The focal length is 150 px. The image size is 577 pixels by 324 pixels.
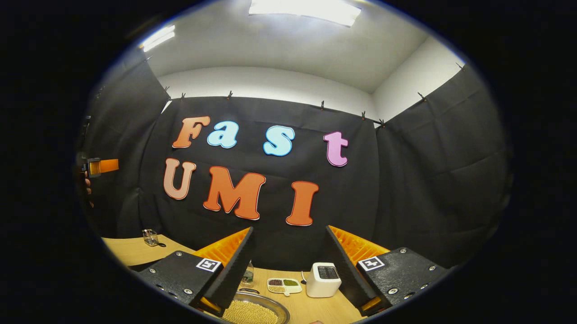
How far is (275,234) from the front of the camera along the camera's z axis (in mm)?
769

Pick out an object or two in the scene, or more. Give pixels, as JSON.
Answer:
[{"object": "glass jar", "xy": [247, 275]}, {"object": "pot", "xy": [255, 309]}, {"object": "white box-like appliance", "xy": [323, 280]}, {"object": "wooden table", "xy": [315, 308]}]

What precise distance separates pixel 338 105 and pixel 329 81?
67.7 centimetres

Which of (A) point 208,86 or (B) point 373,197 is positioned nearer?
(B) point 373,197

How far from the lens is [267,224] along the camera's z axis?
0.78m

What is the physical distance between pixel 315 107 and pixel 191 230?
1.35 metres

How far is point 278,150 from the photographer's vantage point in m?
0.90

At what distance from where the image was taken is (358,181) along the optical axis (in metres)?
0.89

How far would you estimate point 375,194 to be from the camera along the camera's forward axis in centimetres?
86.1

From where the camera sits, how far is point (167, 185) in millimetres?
712

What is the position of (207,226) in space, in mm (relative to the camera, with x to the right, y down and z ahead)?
(-513, 430, 727)

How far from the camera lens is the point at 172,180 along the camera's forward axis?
0.74 meters

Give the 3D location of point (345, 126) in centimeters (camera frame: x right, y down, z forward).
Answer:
(42.6, -33.7, 100.3)

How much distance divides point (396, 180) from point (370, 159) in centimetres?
26.4

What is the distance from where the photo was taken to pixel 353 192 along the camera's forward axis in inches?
34.08

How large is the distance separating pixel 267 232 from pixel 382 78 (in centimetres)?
298.9
